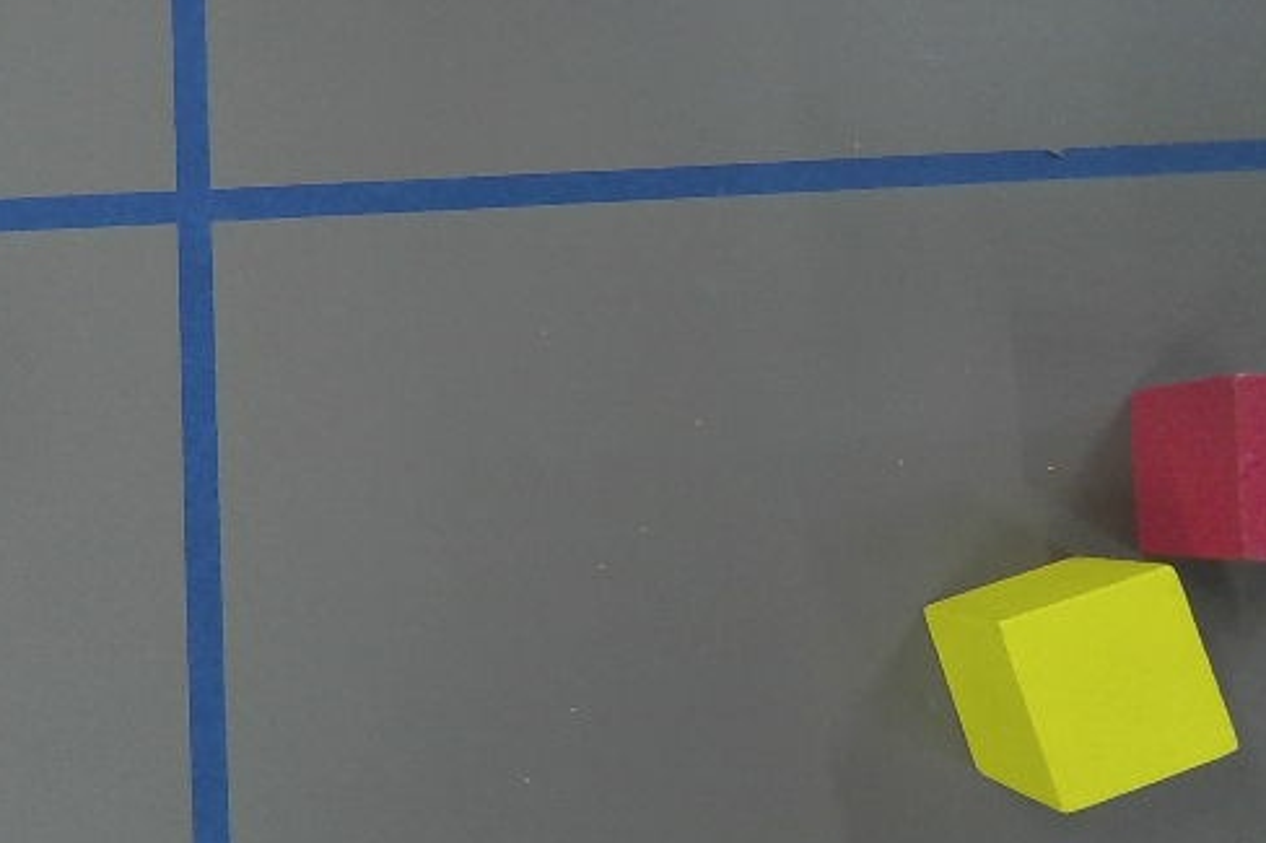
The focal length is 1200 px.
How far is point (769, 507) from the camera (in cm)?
35.9
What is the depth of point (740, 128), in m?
0.374
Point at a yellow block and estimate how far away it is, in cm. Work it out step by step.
Pixel: (1088, 699)
Endpoints: (963, 721), (1199, 640)
Span in pixels = sqrt((1199 - 963)^2 + (721 - 640)^2) = 250 px
Actual span ≈ 6.6 cm
Depth = focal length * actual span / span in pixels = 1200 * 6.6 / 250 = 31.7 cm
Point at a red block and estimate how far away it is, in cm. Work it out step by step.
Pixel: (1238, 452)
Endpoints: (1234, 377), (1234, 558)
Span in pixels = 558 - 377 = 181 px
Actual span ≈ 4.8 cm
Depth = focal length * actual span / span in pixels = 1200 * 4.8 / 181 = 31.8 cm
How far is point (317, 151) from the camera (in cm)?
36.6
